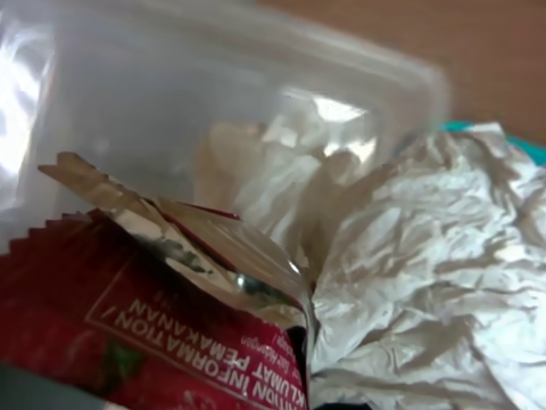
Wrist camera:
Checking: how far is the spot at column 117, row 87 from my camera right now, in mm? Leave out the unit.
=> 295
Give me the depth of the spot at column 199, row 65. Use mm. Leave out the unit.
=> 299
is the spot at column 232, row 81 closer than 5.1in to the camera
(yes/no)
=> no
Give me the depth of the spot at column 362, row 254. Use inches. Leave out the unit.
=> 9.3
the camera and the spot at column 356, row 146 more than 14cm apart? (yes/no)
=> yes
